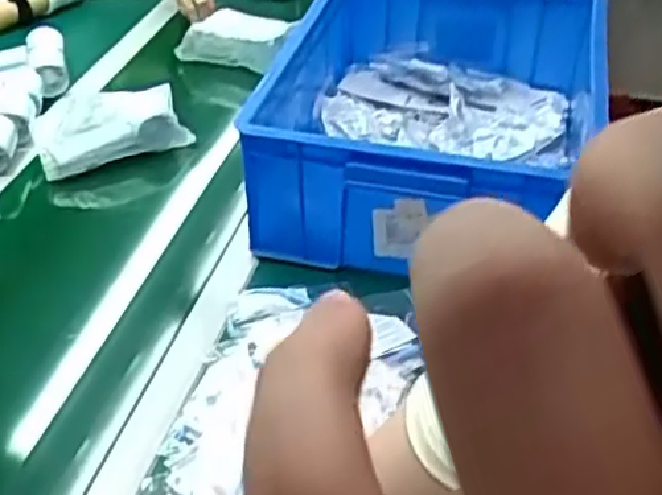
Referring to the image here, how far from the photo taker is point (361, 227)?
32.39 inches

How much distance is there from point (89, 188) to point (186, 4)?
13.63 inches

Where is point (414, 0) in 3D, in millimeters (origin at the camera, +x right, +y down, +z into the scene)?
(108, -320, 1084)

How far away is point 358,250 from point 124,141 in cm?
35.2

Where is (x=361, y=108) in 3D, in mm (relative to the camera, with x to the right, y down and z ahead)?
(38, -175, 1056)

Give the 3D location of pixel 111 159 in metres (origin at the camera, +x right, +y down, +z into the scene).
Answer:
(-0.268, -0.108, 1.010)

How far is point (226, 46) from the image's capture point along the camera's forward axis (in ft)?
3.889

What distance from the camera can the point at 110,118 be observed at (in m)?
1.000

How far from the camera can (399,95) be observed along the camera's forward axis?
1.082m

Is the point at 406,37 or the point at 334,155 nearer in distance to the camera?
the point at 334,155

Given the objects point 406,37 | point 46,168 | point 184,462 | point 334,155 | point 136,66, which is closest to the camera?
point 184,462

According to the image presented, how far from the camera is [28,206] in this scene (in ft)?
3.427

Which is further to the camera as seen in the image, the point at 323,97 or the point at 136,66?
the point at 136,66

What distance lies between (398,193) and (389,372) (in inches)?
6.59

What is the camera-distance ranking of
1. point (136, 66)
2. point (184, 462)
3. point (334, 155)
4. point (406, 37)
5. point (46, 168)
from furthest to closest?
point (136, 66) → point (406, 37) → point (46, 168) → point (334, 155) → point (184, 462)

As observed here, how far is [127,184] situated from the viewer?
41.10 inches

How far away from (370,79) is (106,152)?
0.353m

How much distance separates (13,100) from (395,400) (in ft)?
2.165

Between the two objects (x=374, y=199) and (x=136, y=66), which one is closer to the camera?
(x=374, y=199)

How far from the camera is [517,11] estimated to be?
1.042 metres

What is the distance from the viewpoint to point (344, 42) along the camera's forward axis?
1.034 meters

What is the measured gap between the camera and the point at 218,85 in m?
1.206

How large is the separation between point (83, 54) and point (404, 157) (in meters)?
0.791
